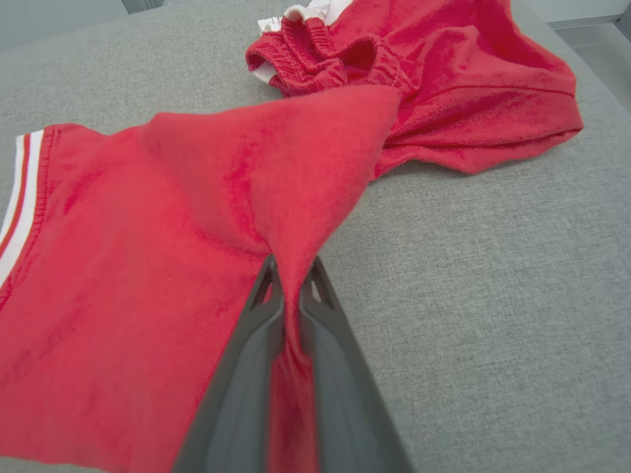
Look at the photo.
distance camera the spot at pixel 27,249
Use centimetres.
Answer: about 16.1 cm
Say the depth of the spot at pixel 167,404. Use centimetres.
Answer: about 12.5 cm
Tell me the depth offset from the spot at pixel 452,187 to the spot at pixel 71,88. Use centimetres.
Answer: about 5.1 cm
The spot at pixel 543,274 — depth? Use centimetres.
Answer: about 17.4 cm
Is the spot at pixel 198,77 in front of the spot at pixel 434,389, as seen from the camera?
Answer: nope
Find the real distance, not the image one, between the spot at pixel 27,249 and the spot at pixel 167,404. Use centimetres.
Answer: about 12.3 cm
